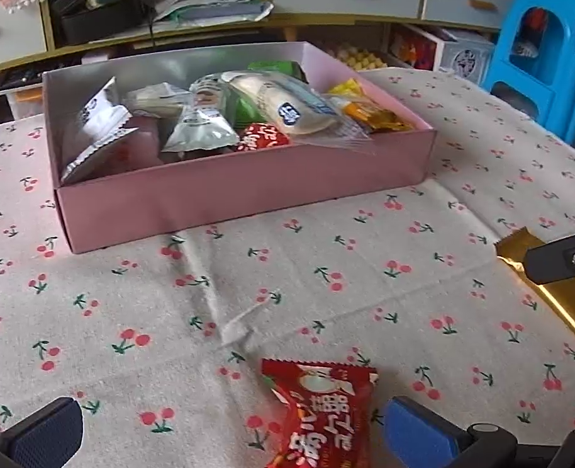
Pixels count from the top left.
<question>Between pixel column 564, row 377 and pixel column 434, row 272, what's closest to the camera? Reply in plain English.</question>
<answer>The nearer to the camera, of pixel column 564, row 377 and pixel column 434, row 272, is pixel column 564, row 377.</answer>
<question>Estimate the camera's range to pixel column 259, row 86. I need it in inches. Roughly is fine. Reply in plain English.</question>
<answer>In camera coordinates, pixel column 259, row 86 has a depth of 11 in.</answer>
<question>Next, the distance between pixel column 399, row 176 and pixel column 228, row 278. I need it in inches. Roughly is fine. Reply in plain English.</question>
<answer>The straight-line distance between pixel column 399, row 176 and pixel column 228, row 278 is 6 in.</answer>
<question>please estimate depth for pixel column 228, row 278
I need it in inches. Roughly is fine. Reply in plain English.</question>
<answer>The distance between the lens and pixel column 228, row 278 is 9 in.</answer>
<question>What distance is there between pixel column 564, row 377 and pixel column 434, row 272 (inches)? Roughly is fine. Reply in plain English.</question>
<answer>Measured point to point, pixel column 564, row 377 and pixel column 434, row 272 are 4 in apart.</answer>
